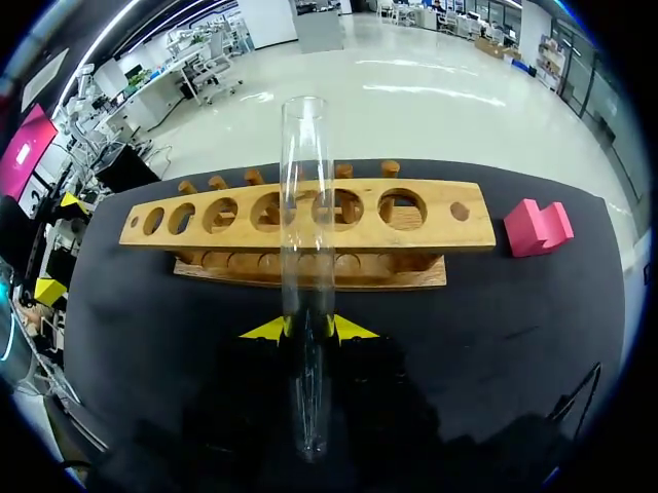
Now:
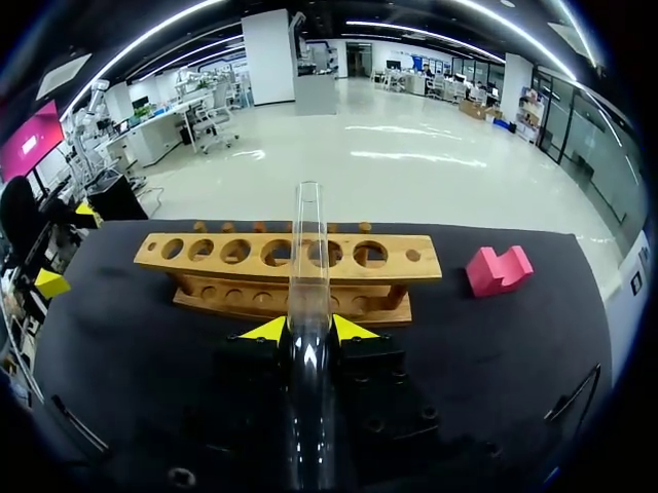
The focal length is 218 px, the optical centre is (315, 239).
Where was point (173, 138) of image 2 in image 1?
[174, 95]
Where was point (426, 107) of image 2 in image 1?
[439, 42]
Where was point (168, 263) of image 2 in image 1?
[150, 240]
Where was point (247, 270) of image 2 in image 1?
[234, 241]
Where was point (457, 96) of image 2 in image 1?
[471, 32]
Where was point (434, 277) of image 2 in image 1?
[487, 245]
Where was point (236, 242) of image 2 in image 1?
[223, 202]
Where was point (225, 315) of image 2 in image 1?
[231, 283]
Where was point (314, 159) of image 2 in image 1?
[324, 95]
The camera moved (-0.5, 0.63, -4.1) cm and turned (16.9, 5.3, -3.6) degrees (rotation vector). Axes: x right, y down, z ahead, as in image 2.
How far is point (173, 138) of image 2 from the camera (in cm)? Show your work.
Match in image 1: (174, 95)
Lens distortion: too large to triangulate
Estimated depth: about 282.6 cm
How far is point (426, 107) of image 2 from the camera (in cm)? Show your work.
Match in image 1: (439, 42)
Lens distortion: too large to triangulate
Estimated depth: about 374.5 cm
